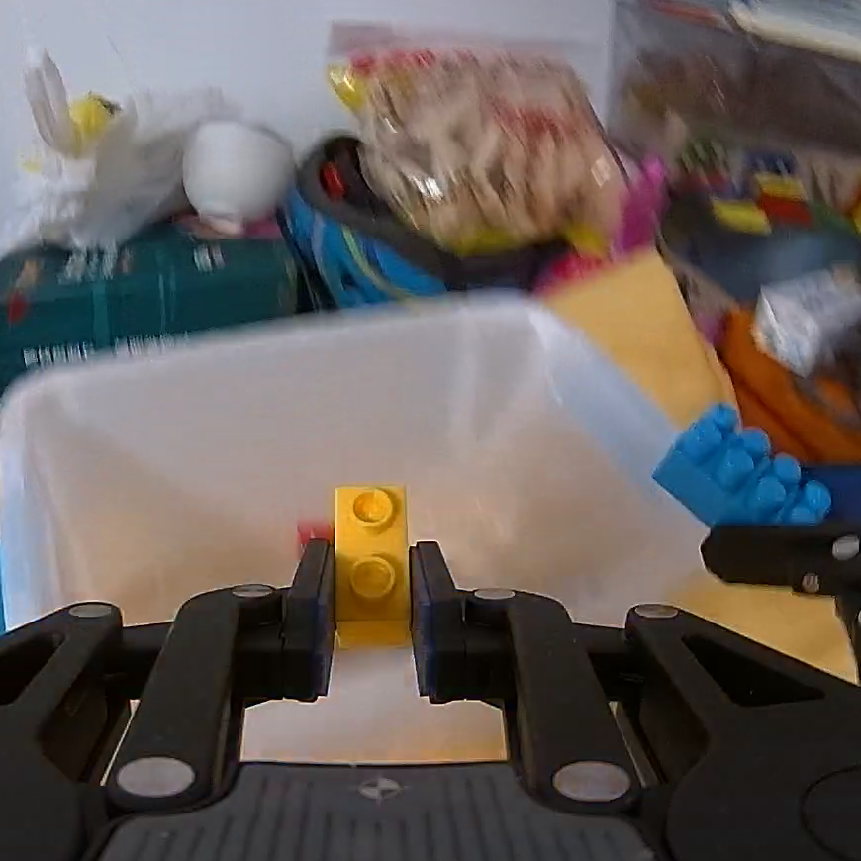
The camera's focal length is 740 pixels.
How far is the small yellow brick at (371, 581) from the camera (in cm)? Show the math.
Real size ≈ 3.1 cm
Opposite edges: (369, 484), (373, 648)
Apparent size = √((373 − 369)² + (648 − 484)²) = 164 px
Depth = focal length × real size / apparent size = 740 × 3.1 / 164 = 14.0 cm
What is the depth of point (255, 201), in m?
0.58
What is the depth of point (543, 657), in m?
0.08
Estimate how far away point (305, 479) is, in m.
0.38
